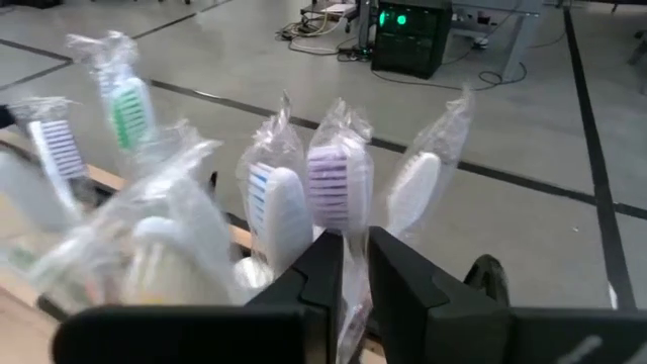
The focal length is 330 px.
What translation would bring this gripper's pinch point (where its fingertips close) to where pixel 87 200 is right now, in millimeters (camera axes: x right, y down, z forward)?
(-134, -9, 61)

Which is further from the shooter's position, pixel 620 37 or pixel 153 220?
pixel 620 37

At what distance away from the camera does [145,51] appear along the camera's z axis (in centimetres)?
278.2

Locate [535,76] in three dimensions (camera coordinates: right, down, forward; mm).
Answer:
(1651, -830, 2536)

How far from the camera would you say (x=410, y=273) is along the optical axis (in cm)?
7.1

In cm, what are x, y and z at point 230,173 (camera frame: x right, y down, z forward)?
(-46.9, -4.8, 166.4)

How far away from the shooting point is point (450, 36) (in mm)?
3076

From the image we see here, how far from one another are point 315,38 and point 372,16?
621 mm

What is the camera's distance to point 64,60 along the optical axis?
2621mm

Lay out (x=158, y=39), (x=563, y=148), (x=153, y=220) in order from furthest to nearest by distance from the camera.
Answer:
(x=158, y=39) → (x=563, y=148) → (x=153, y=220)

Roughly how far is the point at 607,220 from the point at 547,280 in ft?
1.719

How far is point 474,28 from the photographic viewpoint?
104.77 inches

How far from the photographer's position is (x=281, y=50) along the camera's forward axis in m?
2.822

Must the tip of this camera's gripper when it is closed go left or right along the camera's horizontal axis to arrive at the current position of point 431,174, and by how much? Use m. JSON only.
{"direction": "right", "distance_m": 0.031}

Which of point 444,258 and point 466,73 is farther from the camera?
point 466,73

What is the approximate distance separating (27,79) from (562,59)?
4221mm

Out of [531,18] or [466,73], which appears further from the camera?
[466,73]

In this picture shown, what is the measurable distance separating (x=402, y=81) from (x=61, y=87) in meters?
2.439

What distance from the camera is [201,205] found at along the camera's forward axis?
10.3cm

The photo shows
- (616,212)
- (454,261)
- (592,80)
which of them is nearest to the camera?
(454,261)

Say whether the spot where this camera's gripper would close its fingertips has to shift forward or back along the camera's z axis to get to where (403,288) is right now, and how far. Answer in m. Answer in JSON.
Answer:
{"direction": "back", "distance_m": 0.040}

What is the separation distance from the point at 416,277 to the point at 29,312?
0.325m

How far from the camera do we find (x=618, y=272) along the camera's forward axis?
127.5 cm

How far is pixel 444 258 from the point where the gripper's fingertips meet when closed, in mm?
1322

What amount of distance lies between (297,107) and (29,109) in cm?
204.0

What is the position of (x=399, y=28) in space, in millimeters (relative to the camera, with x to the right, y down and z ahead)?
(549, -1108, 2350)

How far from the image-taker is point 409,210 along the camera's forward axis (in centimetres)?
12.9
